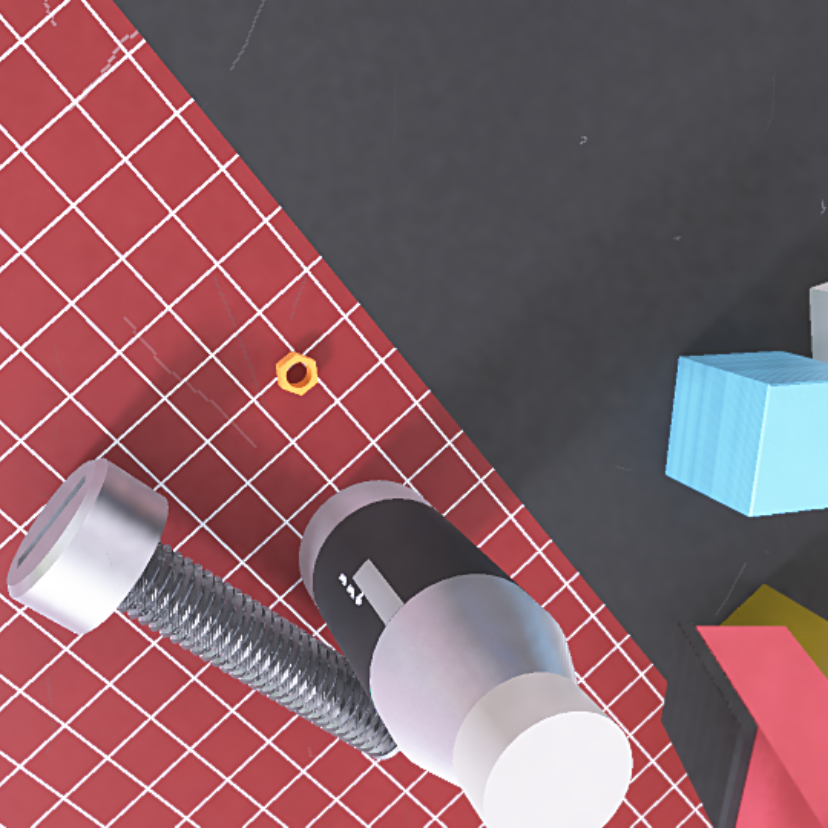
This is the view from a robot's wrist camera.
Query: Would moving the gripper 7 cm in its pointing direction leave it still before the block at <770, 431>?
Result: Yes
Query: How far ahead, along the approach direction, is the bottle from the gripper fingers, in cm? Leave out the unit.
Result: 4.9
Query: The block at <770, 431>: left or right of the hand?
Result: right
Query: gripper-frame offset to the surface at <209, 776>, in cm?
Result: left: 2.4, down: 12.4 and forward: 10.8
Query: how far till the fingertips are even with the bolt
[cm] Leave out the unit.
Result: 8.9
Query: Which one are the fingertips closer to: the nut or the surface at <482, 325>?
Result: nut
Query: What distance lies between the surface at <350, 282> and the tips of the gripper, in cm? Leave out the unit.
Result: 13.9
